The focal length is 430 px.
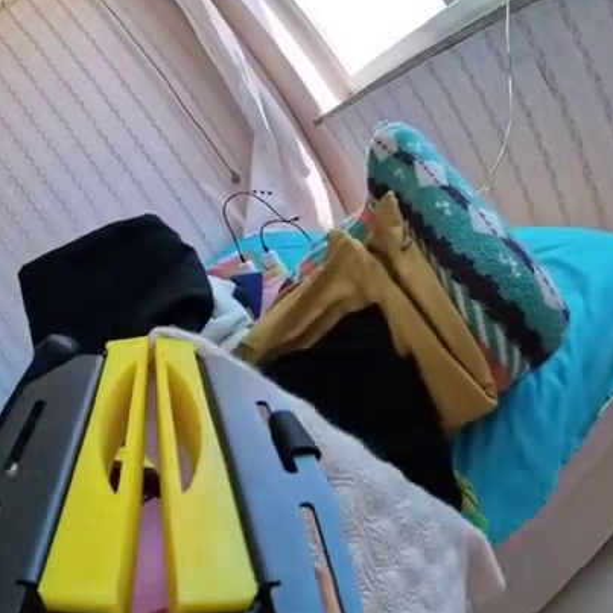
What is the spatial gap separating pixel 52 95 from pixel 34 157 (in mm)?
418

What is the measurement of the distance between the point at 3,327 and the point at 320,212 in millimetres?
2115

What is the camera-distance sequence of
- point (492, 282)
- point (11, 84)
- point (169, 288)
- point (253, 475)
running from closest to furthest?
point (253, 475), point (492, 282), point (169, 288), point (11, 84)

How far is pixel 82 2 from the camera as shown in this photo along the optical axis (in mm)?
2100

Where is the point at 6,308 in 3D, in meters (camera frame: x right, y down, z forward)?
(-1.855, -0.017, 2.219)

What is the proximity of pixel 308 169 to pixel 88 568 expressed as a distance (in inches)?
100.79

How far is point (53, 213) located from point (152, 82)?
1.03 meters

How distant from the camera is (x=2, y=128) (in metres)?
2.04

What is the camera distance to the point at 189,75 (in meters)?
2.40

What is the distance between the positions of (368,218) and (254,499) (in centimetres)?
42.7

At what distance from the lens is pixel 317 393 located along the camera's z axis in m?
0.48

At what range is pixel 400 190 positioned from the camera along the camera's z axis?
1.478ft

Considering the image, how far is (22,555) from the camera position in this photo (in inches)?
1.90

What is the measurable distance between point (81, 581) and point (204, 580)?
0.063ft

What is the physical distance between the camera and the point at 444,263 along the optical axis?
1.418 feet

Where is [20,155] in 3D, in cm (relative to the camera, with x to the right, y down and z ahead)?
(-166.5, -98.1, 211.6)

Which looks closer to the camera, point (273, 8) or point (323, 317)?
point (323, 317)

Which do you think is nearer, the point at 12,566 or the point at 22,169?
the point at 12,566

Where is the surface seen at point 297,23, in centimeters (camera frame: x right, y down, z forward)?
(6.2, -154.4, 213.6)

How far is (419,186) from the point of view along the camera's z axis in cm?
44.2

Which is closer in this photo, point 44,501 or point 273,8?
point 44,501

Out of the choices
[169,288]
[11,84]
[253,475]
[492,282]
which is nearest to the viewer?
[253,475]

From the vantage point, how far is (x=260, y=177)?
2.52m
